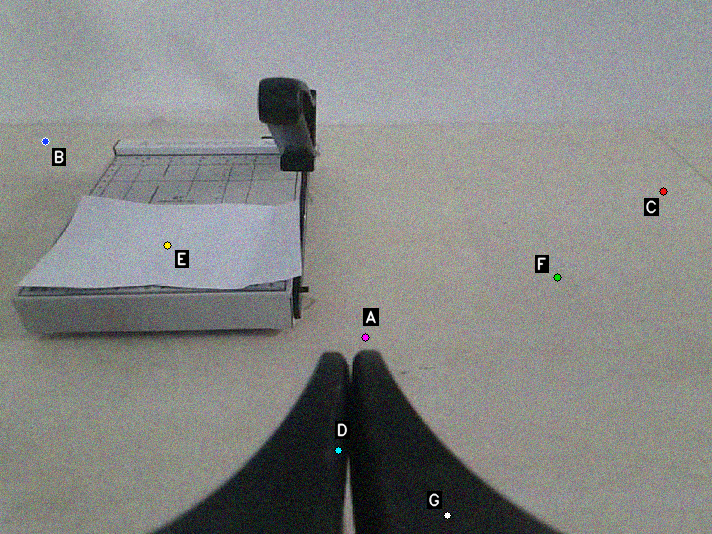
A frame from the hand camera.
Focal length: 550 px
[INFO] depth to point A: 38.1 cm
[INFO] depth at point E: 40.2 cm
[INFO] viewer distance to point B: 62.9 cm
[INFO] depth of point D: 8.1 cm
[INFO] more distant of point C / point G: Point C
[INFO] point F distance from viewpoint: 43.4 cm
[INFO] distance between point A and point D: 30.2 cm
